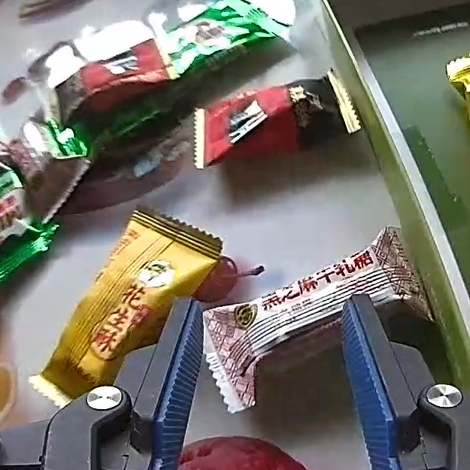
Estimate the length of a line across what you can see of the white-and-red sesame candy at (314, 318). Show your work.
Actual span ≈ 6.9 cm
Edge pixels: (211, 367), (414, 272)
Span in the image = sqrt((414 - 211)^2 + (367 - 272)^2) = 224 px
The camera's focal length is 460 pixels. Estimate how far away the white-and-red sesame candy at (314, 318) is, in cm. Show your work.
Depth = focal length * actual span / span in the image = 460 * 6.9 / 224 = 14.2 cm
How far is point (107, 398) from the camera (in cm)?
7.5
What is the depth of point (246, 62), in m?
0.224
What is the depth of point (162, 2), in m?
0.280
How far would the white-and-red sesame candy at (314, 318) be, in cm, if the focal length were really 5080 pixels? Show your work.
Depth = focal length * actual span / span in the image = 5080 * 6.9 / 224 = 156.5 cm
